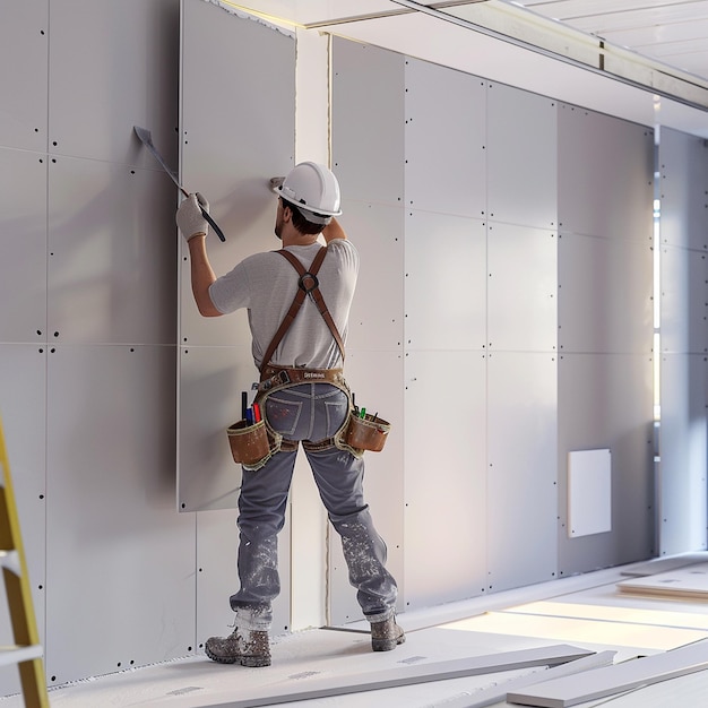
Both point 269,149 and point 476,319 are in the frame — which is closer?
point 269,149

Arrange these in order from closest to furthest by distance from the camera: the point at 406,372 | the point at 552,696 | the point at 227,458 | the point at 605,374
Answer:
1. the point at 552,696
2. the point at 227,458
3. the point at 406,372
4. the point at 605,374

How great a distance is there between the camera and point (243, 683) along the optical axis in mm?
3895

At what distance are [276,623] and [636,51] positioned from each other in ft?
10.0

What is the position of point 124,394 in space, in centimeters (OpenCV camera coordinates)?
(-73, 13, 407)

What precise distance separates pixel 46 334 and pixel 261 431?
747mm

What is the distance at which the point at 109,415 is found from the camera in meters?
4.03

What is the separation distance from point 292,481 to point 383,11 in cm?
176

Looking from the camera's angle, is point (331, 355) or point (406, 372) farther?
point (406, 372)

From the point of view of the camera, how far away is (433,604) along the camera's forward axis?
545 cm

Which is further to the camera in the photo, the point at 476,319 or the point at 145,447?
the point at 476,319

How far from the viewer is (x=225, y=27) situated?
170 inches

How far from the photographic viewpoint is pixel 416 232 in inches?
213

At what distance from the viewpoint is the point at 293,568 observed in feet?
15.6

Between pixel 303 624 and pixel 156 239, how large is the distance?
5.23 ft

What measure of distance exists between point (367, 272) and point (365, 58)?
860 mm

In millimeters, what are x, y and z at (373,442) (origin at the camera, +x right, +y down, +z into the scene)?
(66, 296, 4254)

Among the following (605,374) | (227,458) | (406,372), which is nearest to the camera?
(227,458)

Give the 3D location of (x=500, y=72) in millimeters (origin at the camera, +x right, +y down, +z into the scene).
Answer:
(658, -1263, 5738)

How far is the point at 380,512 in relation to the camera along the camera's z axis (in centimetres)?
517

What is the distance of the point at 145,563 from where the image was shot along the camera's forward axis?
4145 mm

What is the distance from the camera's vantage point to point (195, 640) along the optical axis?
432cm

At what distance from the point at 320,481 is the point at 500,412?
5.70 ft
